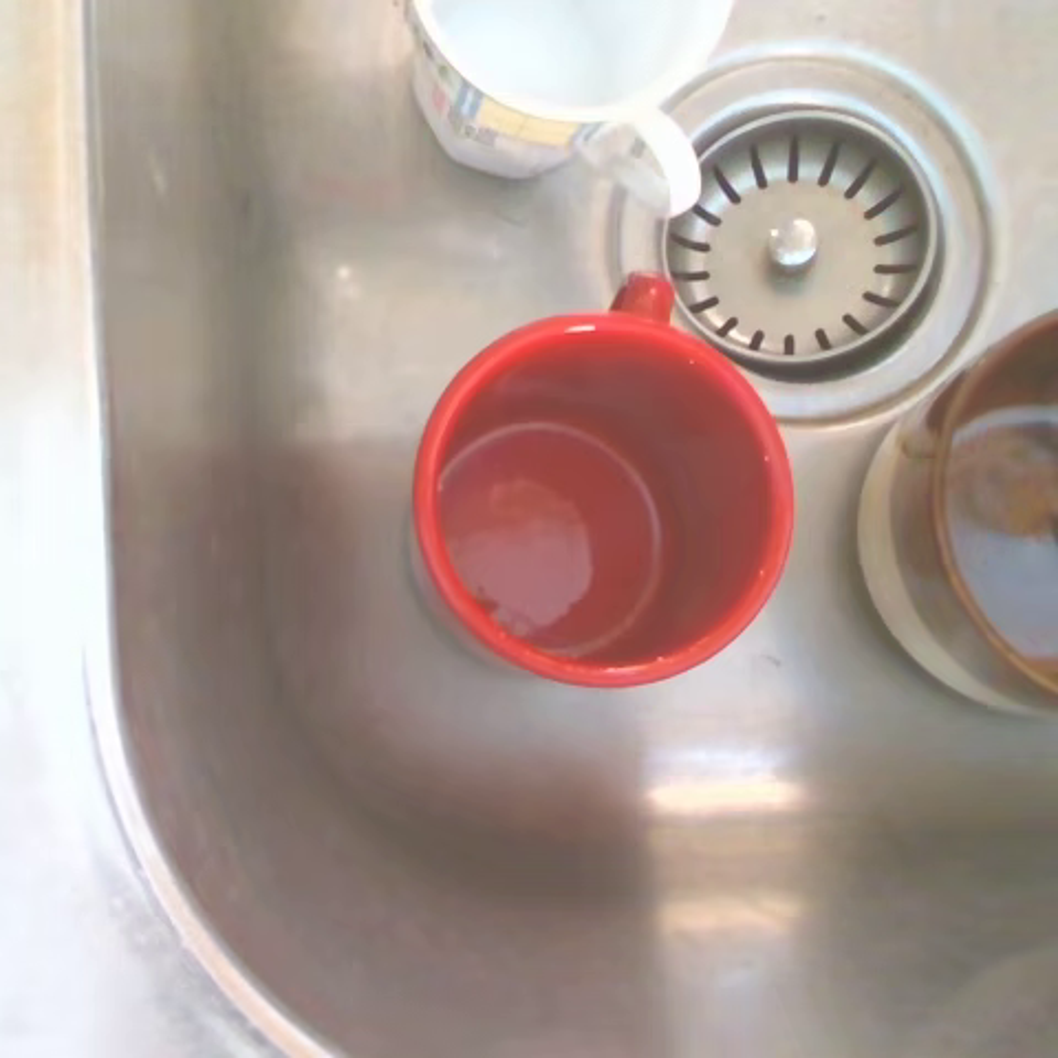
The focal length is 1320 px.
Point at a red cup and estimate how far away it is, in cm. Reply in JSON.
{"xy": [605, 483], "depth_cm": 40.2}
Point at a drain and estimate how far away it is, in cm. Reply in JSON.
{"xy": [801, 258], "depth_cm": 40.7}
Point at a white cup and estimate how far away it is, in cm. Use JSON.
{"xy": [512, 115], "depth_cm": 33.4}
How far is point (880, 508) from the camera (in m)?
0.376
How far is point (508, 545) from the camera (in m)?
0.400
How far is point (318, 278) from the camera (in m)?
0.405
